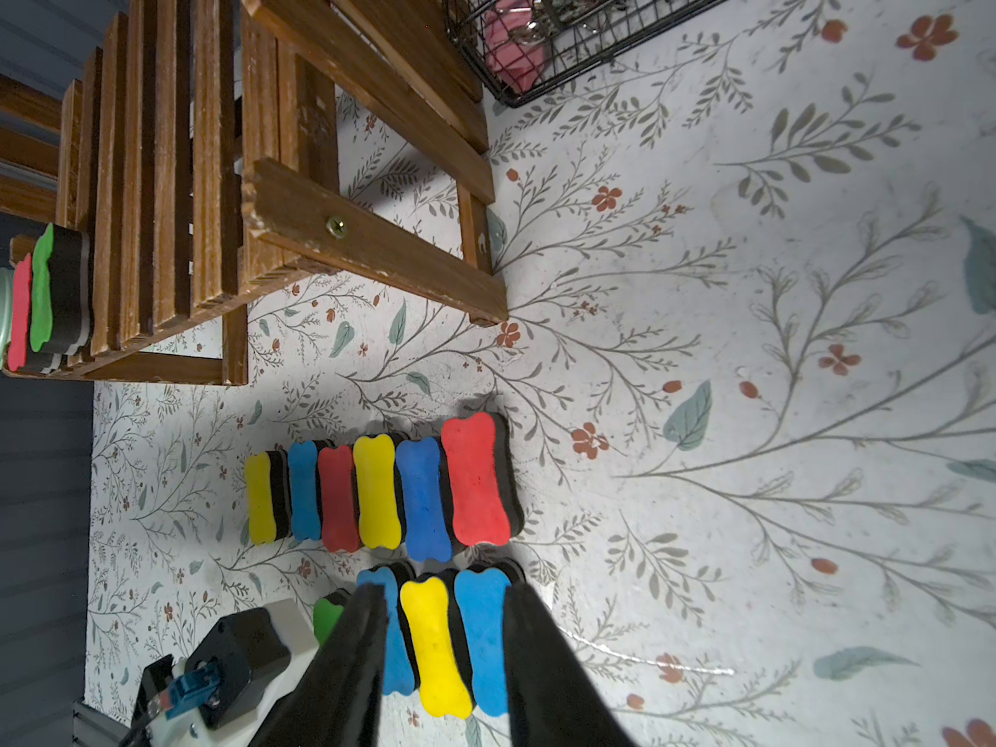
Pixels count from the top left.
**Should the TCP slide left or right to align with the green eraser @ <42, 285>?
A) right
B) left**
B

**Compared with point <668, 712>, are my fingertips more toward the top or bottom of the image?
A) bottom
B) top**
B

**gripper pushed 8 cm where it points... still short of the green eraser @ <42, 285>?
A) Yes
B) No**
A

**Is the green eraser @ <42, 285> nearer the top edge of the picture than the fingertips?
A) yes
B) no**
A

